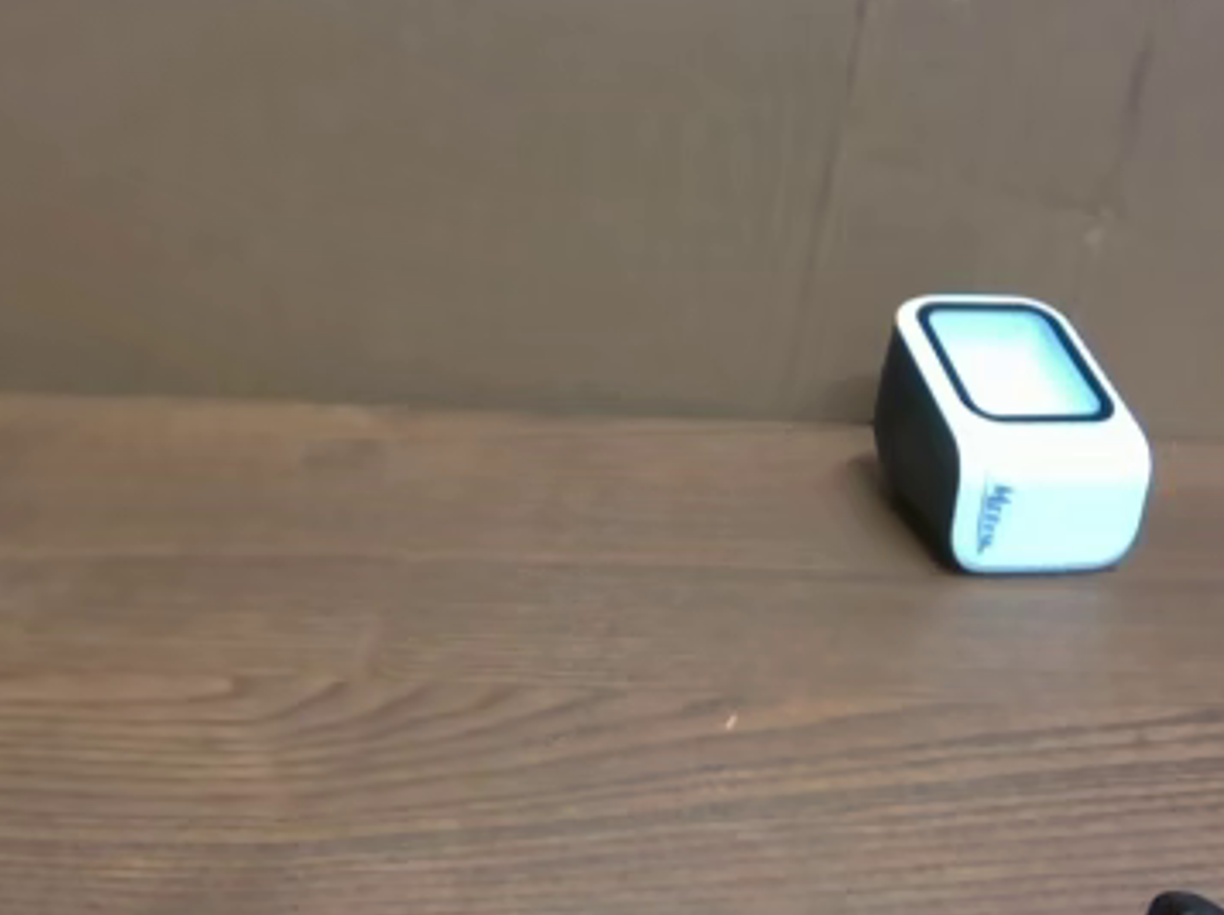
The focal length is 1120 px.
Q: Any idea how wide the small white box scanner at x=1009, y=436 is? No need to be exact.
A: Roughly 11 centimetres.
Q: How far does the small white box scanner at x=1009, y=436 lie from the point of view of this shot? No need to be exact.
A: Roughly 47 centimetres from the viewpoint.
